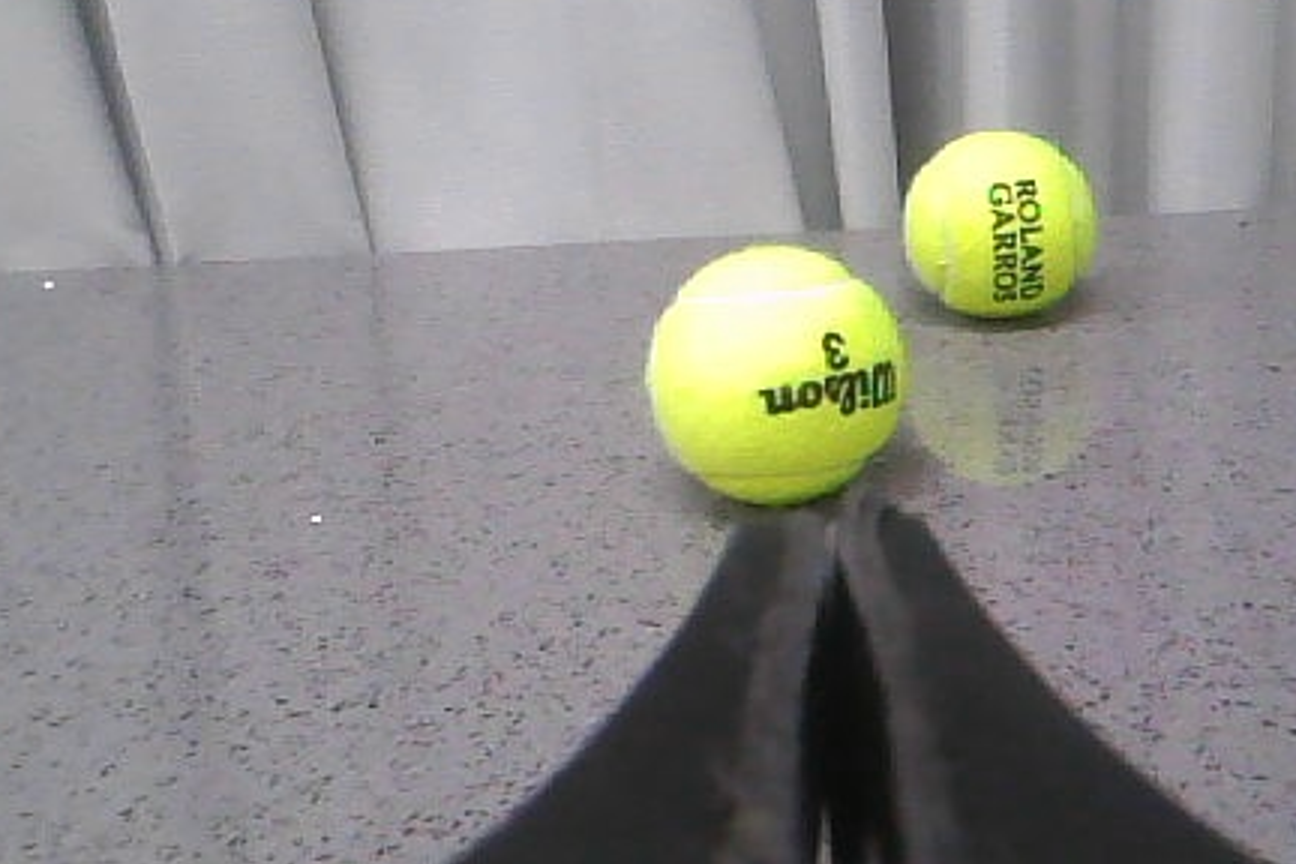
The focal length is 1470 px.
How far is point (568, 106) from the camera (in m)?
0.66
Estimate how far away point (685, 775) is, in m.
0.08
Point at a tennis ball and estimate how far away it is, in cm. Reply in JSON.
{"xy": [775, 367], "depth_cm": 36.6}
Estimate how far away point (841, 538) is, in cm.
12.6
